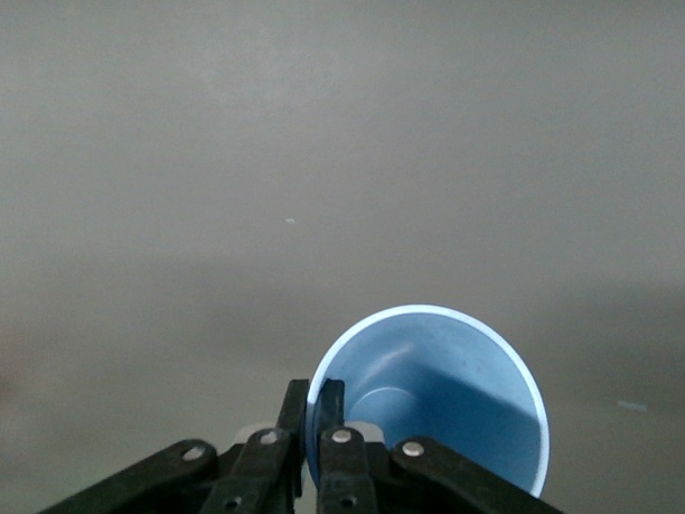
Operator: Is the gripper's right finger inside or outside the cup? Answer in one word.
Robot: Inside
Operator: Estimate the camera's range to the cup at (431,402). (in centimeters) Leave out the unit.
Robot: 20.9
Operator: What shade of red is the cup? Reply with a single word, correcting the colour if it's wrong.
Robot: Blue
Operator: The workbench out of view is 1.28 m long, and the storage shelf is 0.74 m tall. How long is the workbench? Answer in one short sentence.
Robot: The workbench is 1.28 m long.
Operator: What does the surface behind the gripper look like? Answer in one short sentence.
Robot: It is a plain, smooth grey surface with a few small pale marks.
